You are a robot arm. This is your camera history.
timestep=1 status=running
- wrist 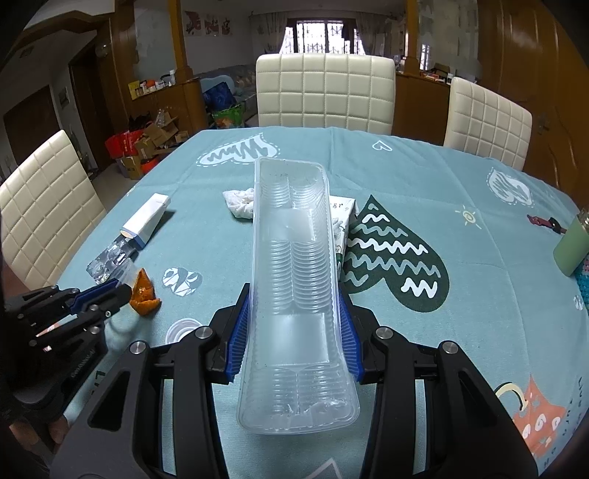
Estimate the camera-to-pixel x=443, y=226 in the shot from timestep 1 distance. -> 25.3 centimetres
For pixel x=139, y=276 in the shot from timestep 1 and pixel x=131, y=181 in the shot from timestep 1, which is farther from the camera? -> pixel x=131, y=181 in the shot from timestep 1
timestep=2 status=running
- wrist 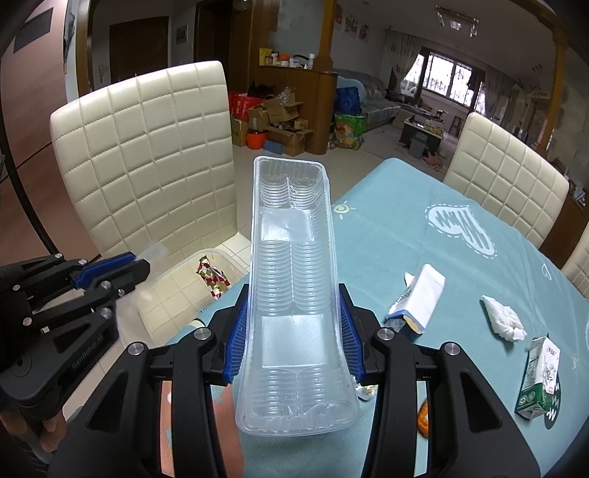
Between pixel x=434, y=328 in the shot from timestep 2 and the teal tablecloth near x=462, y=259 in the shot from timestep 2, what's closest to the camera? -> pixel x=434, y=328 in the shot from timestep 2
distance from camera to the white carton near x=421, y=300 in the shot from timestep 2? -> 19.4 centimetres
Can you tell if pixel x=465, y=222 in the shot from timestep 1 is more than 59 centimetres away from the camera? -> no
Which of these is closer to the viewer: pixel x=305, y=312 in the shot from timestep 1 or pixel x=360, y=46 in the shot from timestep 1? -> pixel x=305, y=312 in the shot from timestep 1
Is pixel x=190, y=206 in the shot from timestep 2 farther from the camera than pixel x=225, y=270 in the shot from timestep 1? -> yes
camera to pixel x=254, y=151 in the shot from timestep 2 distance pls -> 218.7 centimetres
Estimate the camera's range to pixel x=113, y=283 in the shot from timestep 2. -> 11.3 centimetres
